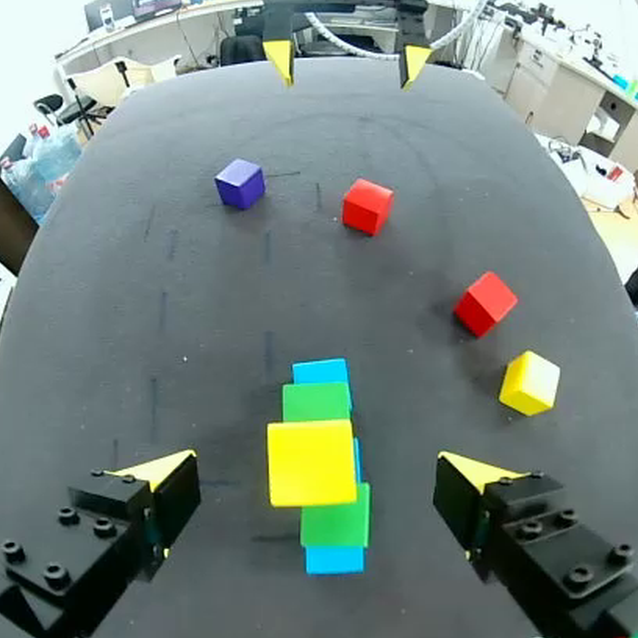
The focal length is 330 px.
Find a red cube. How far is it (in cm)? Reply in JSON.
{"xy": [368, 200], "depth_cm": 23.8}
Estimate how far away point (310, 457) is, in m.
0.113
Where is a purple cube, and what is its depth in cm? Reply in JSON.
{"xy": [240, 182], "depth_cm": 24.8}
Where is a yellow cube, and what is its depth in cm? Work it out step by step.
Location: (311, 466)
Edges: (269, 465), (354, 461)
Size in the image = sqrt((354 - 269)**2 + (465 - 461)**2) = 85 px
True size ~ 3.1 cm
Distance from the camera = focal length * true size / size in the image = 330 * 3.1 / 85 = 12.0 cm
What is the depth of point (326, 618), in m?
0.153
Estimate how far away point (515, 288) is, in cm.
24.3
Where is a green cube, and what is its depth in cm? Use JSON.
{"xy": [326, 524], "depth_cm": 12.8}
